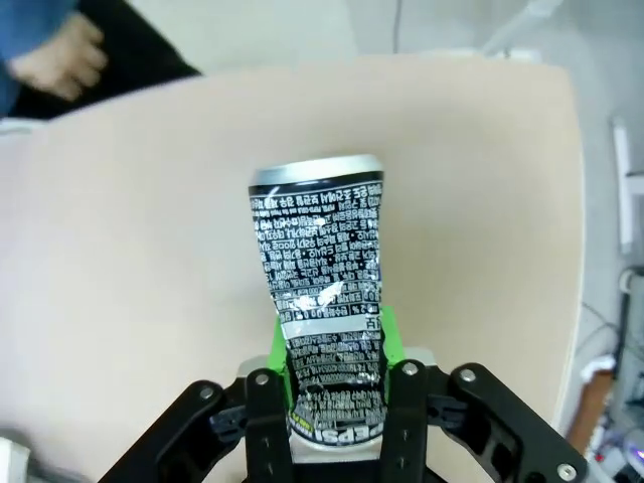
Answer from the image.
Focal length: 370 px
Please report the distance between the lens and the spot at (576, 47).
roughly 93.4 centimetres

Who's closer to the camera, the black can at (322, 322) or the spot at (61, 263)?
the black can at (322, 322)

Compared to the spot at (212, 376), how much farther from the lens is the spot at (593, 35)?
roughly 69.6 centimetres

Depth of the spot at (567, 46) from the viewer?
roughly 93.7 centimetres

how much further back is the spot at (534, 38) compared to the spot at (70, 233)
roughly 72.8 centimetres

